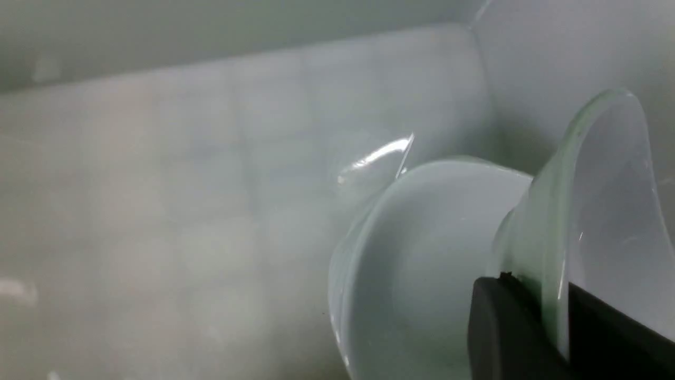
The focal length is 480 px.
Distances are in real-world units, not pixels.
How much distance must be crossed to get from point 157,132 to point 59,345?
0.462 feet

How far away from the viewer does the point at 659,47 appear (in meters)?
0.189

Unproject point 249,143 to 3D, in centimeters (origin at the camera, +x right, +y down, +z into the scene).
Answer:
(-5.9, -3.4, 31.4)

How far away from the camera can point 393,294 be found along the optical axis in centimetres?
22.1

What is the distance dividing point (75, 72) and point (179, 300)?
0.512 ft

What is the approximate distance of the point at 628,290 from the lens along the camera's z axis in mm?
166

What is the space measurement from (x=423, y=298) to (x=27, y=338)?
23.2cm

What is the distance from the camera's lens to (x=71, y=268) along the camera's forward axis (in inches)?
11.57

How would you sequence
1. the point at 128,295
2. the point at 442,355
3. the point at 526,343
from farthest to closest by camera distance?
the point at 128,295 → the point at 442,355 → the point at 526,343

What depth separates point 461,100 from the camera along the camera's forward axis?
326mm

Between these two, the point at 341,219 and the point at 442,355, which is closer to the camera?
the point at 442,355

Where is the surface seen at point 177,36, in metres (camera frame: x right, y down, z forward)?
(-0.097, -0.095, 0.285)

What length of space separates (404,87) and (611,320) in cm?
25.3

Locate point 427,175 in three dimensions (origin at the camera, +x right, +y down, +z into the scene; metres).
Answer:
(0.041, -0.010, 0.223)

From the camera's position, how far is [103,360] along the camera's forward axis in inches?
11.07

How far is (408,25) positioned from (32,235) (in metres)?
0.278

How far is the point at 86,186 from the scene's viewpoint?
0.306 metres

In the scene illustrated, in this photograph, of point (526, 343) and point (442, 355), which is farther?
point (442, 355)

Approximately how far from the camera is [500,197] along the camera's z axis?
22.9 cm

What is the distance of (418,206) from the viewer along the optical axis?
22.7cm

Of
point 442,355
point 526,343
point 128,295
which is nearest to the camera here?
point 526,343

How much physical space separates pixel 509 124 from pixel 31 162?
30.9 centimetres

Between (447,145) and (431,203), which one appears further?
(447,145)
